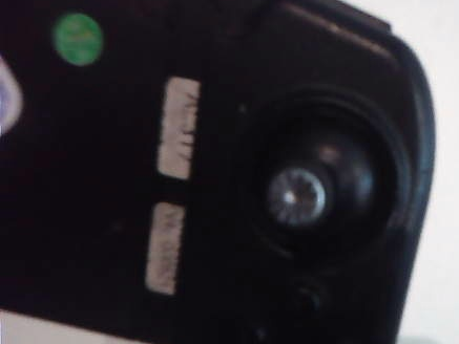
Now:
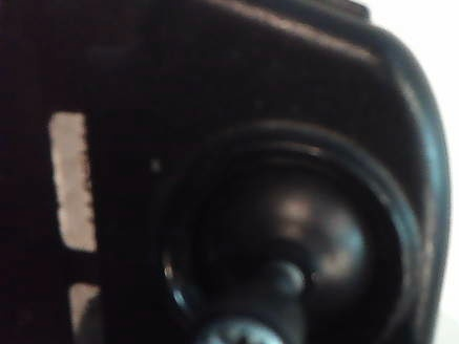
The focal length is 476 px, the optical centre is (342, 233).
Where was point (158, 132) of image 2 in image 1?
[244, 88]
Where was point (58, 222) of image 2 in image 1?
[157, 154]
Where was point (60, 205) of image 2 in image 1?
[162, 141]
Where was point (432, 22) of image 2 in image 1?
[437, 33]
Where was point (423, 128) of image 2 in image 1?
[418, 96]
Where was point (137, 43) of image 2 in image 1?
[237, 29]
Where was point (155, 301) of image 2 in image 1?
[229, 205]
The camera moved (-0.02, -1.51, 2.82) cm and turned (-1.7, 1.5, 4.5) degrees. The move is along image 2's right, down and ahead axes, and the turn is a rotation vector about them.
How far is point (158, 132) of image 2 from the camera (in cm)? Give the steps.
In image 1: (244, 88)
Lens distortion: small
Corrected for the turn = (244, 88) rotated by (1.7, -1.5, -4.5) degrees = (218, 80)
Disparity in x = 218 - 158 = 60 px
Pixels from centre = 218 - 342 = -124 px
Depth = (focal length * move right - pixels from centre * move ahead) / disparity = (476 * (-0.02) - (-124) * 2.82) / 60 = (-9.52 - (-349.68)) / 60 = 340.16 / 60 = 5.7 cm
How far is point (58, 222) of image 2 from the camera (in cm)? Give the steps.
In image 1: (157, 154)
Lens distortion: small
Corrected for the turn = (157, 154) rotated by (1.7, -1.5, -4.5) degrees = (135, 154)
Disparity in x = 135 - 58 = 77 px
Pixels from centre = 135 - 342 = -207 px
Depth = (focal length * move right - pixels from centre * move ahead) / disparity = (476 * (-0.02) - (-207) * 2.82) / 77 = (-9.52 - (-583.74)) / 77 = 574.22 / 77 = 7.5 cm
